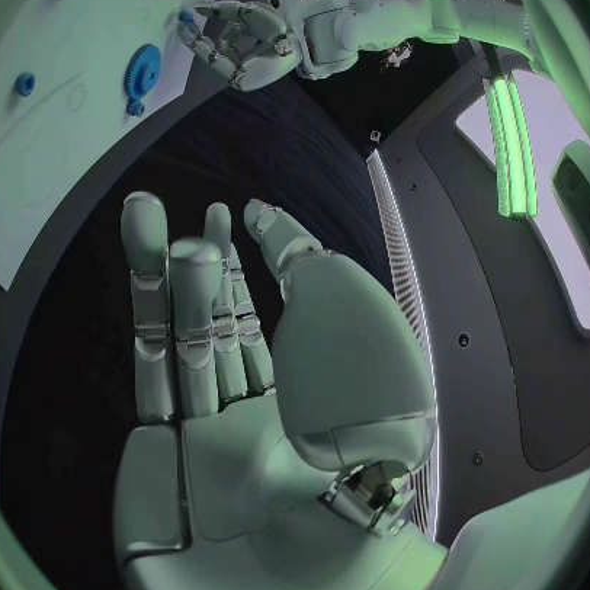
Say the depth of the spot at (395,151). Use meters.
about 2.250 m

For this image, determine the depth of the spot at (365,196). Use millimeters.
about 2090 mm

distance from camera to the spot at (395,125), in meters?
about 2.310 m

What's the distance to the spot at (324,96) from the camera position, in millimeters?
about 2111 mm

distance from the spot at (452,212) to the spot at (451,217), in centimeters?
about 3.8 cm

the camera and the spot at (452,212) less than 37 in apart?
no

